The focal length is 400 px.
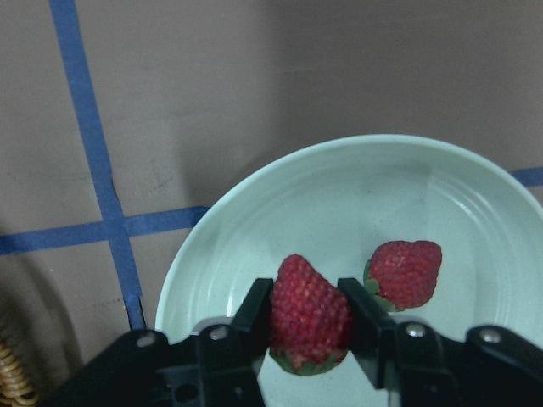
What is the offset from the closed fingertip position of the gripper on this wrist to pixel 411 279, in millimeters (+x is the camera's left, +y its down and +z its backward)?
(-47, -5, -14)

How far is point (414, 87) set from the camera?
0.597 ft

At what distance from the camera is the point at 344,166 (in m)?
0.18

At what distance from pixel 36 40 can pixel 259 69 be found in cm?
9.4

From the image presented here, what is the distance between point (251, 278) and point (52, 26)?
14.0 cm

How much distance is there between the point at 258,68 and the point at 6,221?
0.14 m

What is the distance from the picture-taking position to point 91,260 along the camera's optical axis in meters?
0.19

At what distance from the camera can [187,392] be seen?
0.333ft

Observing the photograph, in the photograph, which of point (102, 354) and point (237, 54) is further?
point (237, 54)

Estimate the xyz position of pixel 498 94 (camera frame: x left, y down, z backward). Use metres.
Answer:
(-0.103, -0.051, -0.186)

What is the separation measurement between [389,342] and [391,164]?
92 millimetres

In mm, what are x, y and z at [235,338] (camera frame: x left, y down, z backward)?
(11, 36, -105)

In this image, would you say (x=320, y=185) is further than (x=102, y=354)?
Yes

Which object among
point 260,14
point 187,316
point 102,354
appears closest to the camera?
point 102,354

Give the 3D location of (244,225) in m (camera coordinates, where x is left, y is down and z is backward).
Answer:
(0.016, 0.011, -0.183)

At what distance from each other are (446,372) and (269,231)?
0.11 meters

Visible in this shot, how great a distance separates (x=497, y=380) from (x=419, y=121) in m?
0.12

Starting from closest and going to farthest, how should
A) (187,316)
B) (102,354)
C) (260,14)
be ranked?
(102,354) → (260,14) → (187,316)

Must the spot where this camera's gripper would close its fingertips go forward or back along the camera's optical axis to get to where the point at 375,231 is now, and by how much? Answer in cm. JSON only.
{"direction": "forward", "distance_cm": 3.5}

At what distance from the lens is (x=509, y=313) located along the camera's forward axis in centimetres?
20.6

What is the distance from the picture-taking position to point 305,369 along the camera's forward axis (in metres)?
0.13

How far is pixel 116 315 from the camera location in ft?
0.66

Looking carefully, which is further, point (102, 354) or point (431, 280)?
point (431, 280)

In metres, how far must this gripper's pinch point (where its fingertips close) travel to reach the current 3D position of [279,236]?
0.04

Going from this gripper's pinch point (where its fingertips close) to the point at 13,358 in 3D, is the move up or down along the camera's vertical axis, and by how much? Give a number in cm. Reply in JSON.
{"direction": "down", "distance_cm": 2.8}

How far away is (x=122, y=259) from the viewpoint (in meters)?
0.19

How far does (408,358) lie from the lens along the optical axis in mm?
94
